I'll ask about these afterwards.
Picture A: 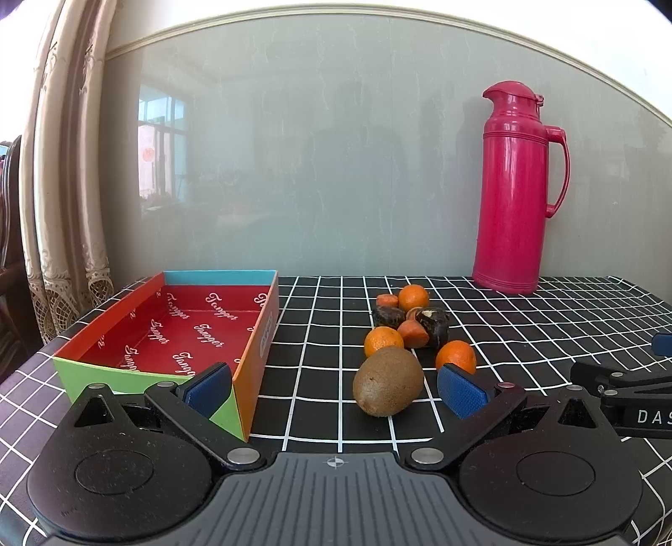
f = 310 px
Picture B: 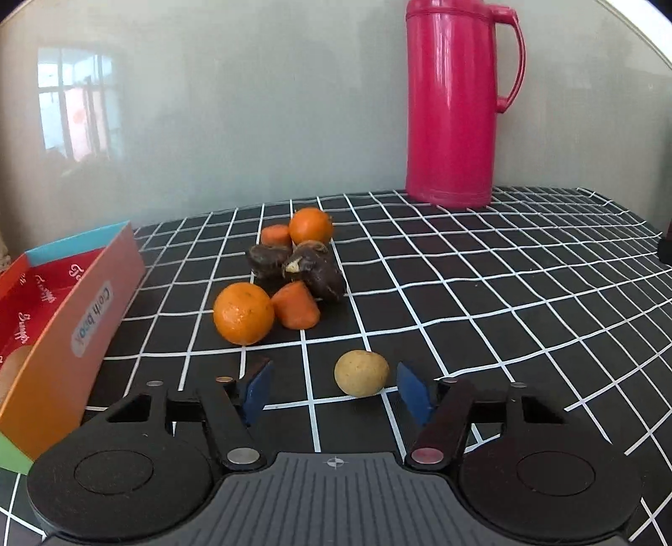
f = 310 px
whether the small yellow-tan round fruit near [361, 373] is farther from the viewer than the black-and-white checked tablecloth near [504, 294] No
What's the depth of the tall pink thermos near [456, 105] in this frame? Approximately 334 mm
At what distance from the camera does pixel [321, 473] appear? Approximately 55 mm
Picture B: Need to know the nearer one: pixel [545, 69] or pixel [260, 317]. Pixel [260, 317]
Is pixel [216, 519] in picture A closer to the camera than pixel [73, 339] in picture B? Yes
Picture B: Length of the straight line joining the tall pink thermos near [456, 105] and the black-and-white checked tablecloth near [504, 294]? Approximately 264 mm
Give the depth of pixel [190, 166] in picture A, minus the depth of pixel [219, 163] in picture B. 116 mm
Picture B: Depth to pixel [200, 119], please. Approximately 387 mm
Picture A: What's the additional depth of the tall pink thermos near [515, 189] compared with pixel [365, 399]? Approximately 232 mm
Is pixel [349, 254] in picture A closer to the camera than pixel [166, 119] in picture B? No
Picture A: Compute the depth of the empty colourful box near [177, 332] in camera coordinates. Approximately 348 mm
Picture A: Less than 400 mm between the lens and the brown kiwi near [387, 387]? Yes
